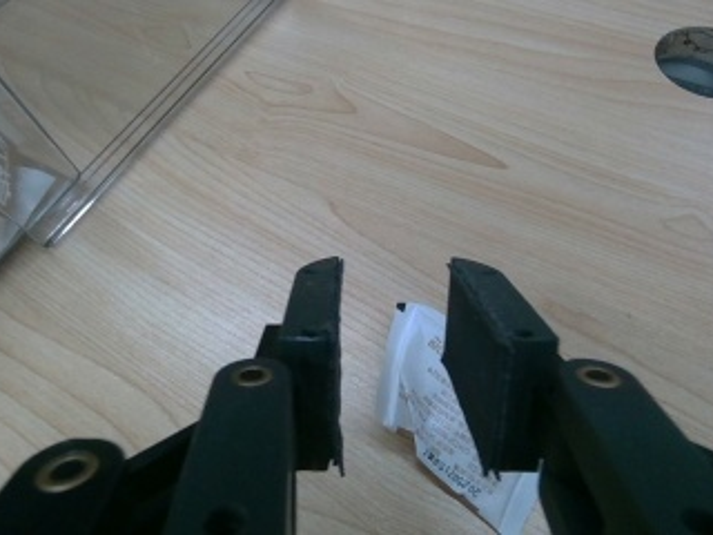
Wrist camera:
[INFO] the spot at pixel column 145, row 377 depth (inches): 6.6
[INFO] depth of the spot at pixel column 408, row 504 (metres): 0.146
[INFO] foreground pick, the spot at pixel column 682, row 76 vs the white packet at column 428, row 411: white packet at column 428, row 411
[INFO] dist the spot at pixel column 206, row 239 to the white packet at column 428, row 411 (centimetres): 10.8
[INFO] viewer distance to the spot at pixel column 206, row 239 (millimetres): 193
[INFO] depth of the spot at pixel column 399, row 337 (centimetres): 16.1
